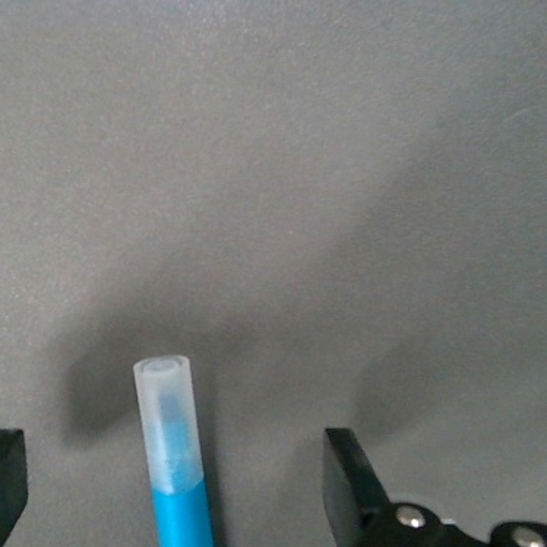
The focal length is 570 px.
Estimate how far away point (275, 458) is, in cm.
16.3
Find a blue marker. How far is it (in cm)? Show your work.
Position in the image: (161, 379)
Edges: (151, 484), (204, 477)
Span in pixels = sqrt((204 - 151)^2 + (484 - 477)^2) = 53 px
Actual span: about 1.5 cm
Depth = focal length * actual span / span in pixels = 570 * 1.5 / 53 = 16.1 cm
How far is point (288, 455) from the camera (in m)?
0.163
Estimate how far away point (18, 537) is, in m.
0.167
